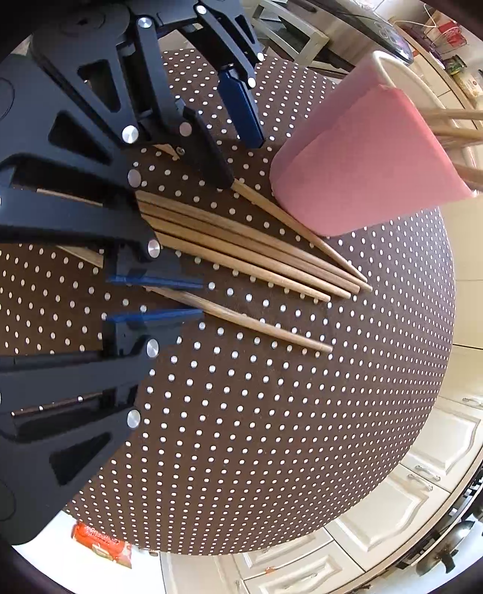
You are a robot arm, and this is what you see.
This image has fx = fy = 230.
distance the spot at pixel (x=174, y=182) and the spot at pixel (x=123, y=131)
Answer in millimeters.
64
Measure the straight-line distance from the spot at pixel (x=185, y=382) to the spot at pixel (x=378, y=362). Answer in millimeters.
151
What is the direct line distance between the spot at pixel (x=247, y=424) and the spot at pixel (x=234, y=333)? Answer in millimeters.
63
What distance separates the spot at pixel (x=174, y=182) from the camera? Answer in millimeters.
119
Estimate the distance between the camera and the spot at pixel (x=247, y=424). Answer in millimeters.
136
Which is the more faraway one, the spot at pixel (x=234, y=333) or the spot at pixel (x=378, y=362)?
spot at pixel (x=378, y=362)
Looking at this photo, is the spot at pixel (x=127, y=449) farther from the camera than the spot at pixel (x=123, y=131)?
yes
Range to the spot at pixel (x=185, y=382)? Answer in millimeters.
124
